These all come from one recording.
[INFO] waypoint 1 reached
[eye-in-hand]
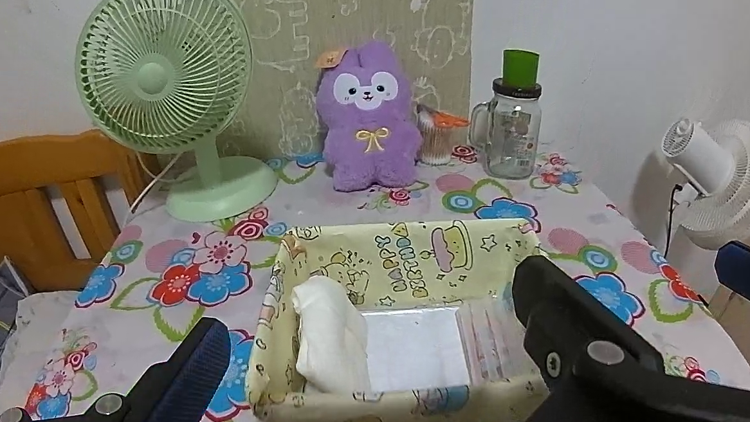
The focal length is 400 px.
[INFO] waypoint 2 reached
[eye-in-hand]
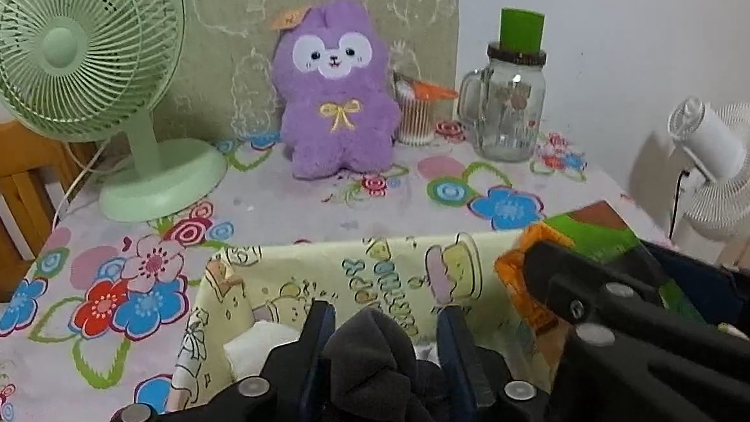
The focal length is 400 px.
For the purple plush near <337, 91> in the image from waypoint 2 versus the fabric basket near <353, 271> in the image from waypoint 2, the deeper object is the purple plush.
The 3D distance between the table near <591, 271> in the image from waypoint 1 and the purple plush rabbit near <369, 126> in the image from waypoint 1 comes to 335 mm.
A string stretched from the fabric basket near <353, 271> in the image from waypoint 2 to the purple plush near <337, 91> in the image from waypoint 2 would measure 265 mm.
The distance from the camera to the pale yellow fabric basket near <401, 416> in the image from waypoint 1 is 182 mm.
